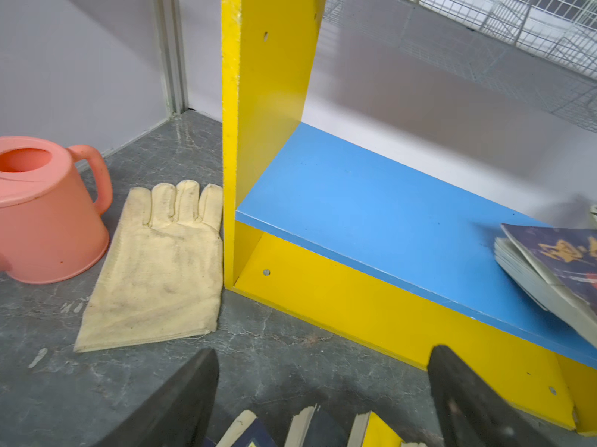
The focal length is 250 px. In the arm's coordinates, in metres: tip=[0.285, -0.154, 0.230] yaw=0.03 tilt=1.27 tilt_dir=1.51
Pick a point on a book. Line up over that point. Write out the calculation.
Book: at (315, 430)
Going straight down, the gripper lands at: (259, 434)
Offset right in the picture ≈ 0.046 m
Offset up in the picture ≈ 0.003 m
Picture right, in the arm's axes = (cos(yaw), sin(yaw)) = (cos(0.03), sin(0.03)) = (1.000, 0.030)
Picture up, in the arm's axes = (-sin(yaw), cos(yaw)) = (-0.030, 1.000)
Move = offset right × picture right + offset up × picture up = 0.046 × (1.000, 0.030) + 0.003 × (-0.030, 1.000) = (0.046, 0.004) m
Goal = tip + move = (0.285, -0.154) + (0.046, 0.004) = (0.331, -0.150) m
Length of the move = √(0.046² + 0.004²) = 0.046 m
Lined up to begin with (within 0.02 m)? 0.046 ≥ 0.02, so no
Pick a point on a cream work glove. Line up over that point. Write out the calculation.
Cream work glove: at (158, 286)
Going straight down, the gripper lands at: (259, 434)
Offset right in the picture ≈ -0.137 m
Offset up in the picture ≈ 0.136 m
Picture right, in the arm's axes = (cos(yaw), sin(yaw)) = (cos(0.03), sin(0.03)) = (1.000, 0.030)
Picture up, in the arm's axes = (-sin(yaw), cos(yaw)) = (-0.030, 1.000)
Move = offset right × picture right + offset up × picture up = -0.137 × (1.000, 0.030) + 0.136 × (-0.030, 1.000) = (-0.141, 0.132) m
Goal = tip + move = (0.285, -0.154) + (-0.141, 0.132) = (0.144, -0.022) m
Length of the move = √((-0.141)² + 0.132²) = 0.193 m
Lined up to begin with (within 0.02 m)? 0.193 ≥ 0.02, so no
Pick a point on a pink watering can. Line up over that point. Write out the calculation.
Pink watering can: at (31, 231)
Going straight down, the gripper lands at: (259, 434)
Offset right in the picture ≈ -0.238 m
Offset up in the picture ≈ 0.133 m
Picture right, in the arm's axes = (cos(yaw), sin(yaw)) = (cos(0.03), sin(0.03)) = (1.000, 0.030)
Picture up, in the arm's axes = (-sin(yaw), cos(yaw)) = (-0.030, 1.000)
Move = offset right × picture right + offset up × picture up = -0.238 × (1.000, 0.030) + 0.133 × (-0.030, 1.000) = (-0.242, 0.126) m
Goal = tip + move = (0.285, -0.154) + (-0.242, 0.126) = (0.043, -0.028) m
Length of the move = √((-0.242)² + 0.126²) = 0.273 m
Lined up to begin with (within 0.02 m)? 0.273 ≥ 0.02, so no
